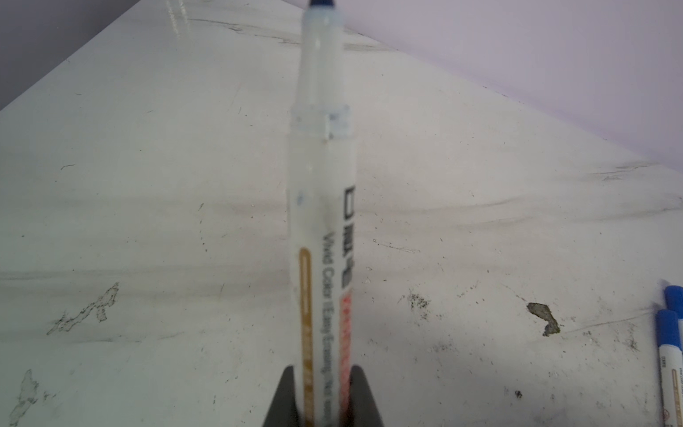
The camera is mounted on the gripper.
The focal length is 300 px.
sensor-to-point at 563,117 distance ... 17 inches.
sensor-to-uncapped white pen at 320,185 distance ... 2 inches.
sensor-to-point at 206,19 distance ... 14 inches.
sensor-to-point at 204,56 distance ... 13 inches.
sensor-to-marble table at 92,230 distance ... 9 inches.
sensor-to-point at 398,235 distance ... 11 inches.
